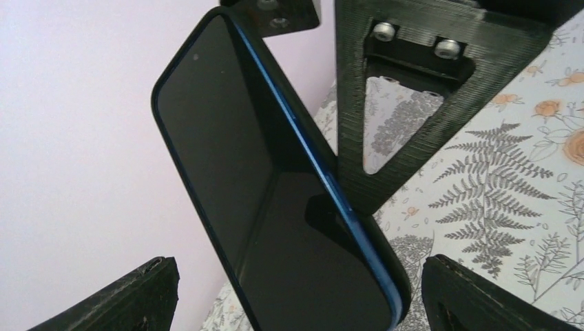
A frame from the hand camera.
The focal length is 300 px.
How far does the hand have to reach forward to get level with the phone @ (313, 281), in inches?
0.7 inches.
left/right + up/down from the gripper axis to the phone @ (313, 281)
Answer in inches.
Right 0.2 inches; down 0.8 inches.
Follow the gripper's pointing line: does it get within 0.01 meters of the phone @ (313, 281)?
No.
